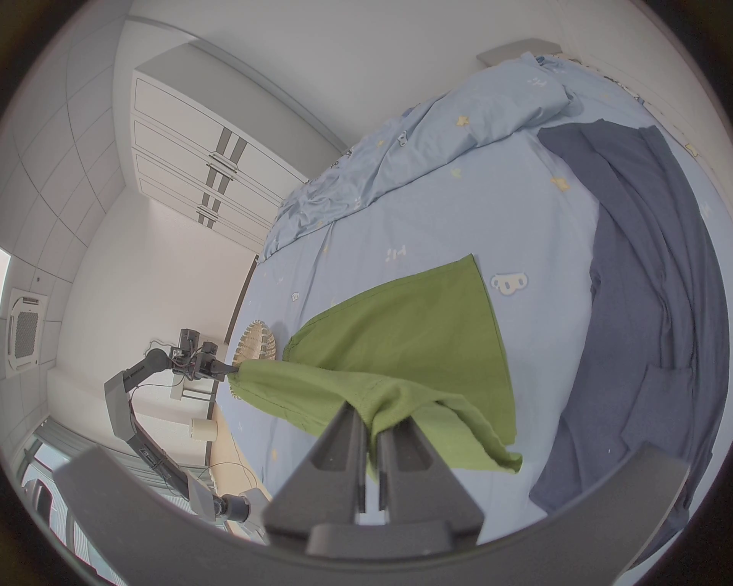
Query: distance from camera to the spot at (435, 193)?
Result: 39.7 centimeters
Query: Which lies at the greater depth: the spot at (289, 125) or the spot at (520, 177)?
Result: The spot at (289, 125)
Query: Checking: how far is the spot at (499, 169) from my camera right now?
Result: 30.1 centimeters
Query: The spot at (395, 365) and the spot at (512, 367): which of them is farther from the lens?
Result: The spot at (395, 365)
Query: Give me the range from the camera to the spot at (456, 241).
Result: 31.8 centimeters
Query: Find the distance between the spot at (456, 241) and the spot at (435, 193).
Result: 15.3 centimeters
